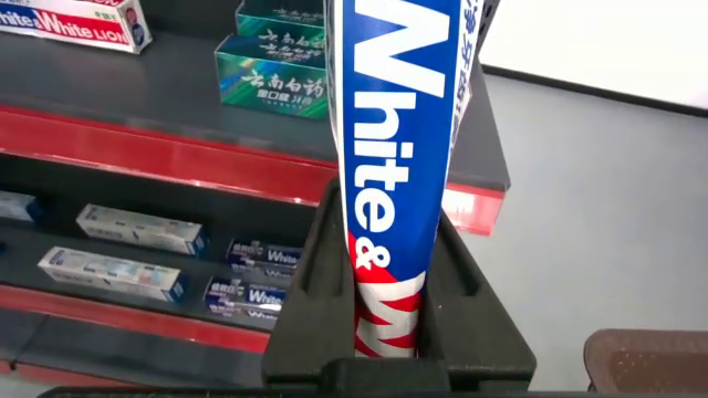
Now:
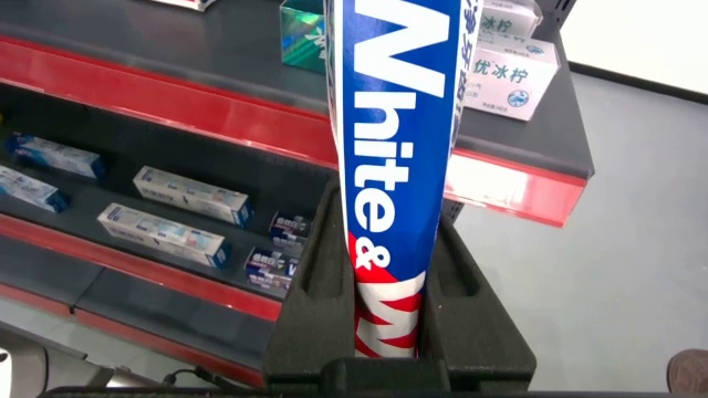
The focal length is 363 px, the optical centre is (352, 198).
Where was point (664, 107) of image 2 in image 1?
[587, 106]
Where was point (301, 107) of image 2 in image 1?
[247, 146]
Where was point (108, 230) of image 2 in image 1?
[52, 276]
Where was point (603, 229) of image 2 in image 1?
[546, 222]
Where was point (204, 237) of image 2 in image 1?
[158, 272]
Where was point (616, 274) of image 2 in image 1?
[561, 263]
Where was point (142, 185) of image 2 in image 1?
[86, 224]
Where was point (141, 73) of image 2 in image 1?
[77, 122]
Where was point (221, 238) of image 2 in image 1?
[177, 271]
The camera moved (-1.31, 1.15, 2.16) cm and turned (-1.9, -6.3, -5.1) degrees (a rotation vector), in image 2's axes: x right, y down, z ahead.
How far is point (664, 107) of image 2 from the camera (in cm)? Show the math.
Same point in image 1: (587, 106)
Lens distortion: small
With the camera's turn undone = (587, 106) rotated by (1.9, 6.3, 5.1) degrees = (659, 110)
Disparity in x = 659 - 664 = -5 px, too small to triangulate
Depth by eye ≈ 207.1 cm
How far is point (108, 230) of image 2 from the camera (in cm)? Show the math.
Same point in image 1: (52, 276)
Lens distortion: small
With the camera's turn undone = (52, 276) rotated by (1.9, 6.3, 5.1) degrees = (110, 235)
Disparity in y = 235 - 230 = 5 px, too small to triangulate
Depth by eye ≈ 73.1 cm
